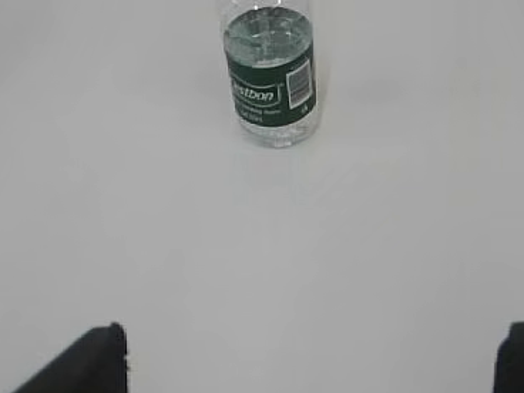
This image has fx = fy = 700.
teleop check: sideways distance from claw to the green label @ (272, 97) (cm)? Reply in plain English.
With respect to the gripper tips, the lateral displacement of the green label @ (272, 97) is 1.5 cm to the left.
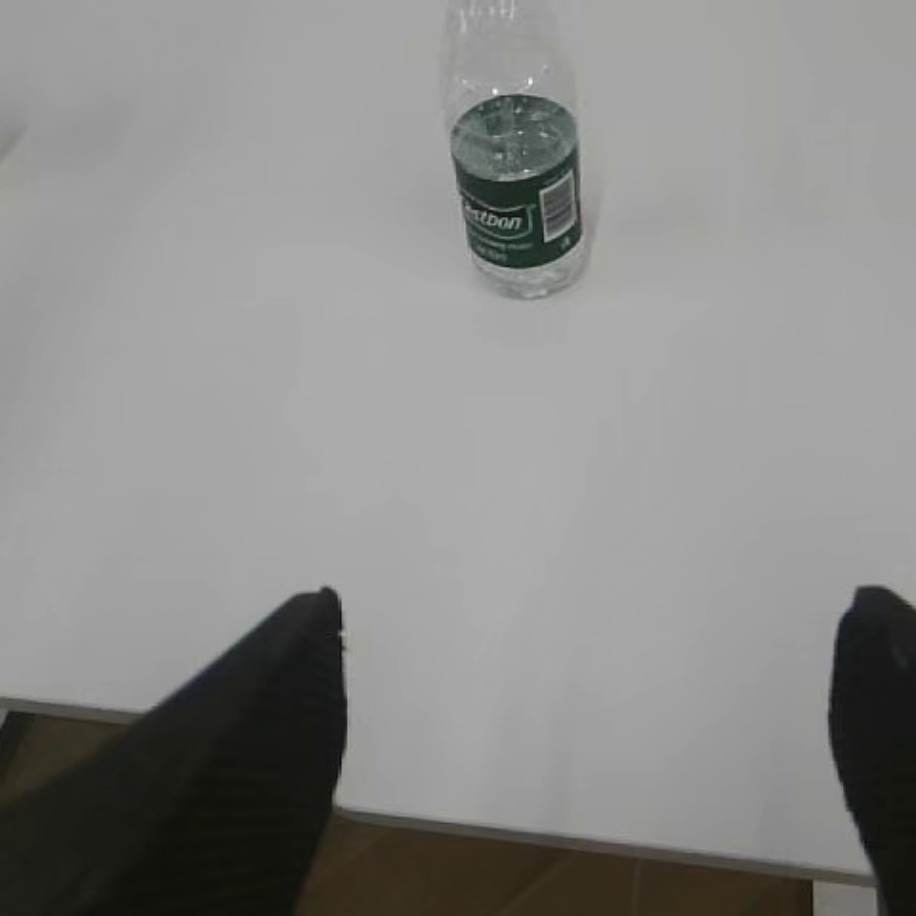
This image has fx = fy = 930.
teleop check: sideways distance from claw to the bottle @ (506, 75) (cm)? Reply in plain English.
With respect to the gripper tips, the lateral displacement of the bottle @ (506, 75) is 2.4 cm to the left.
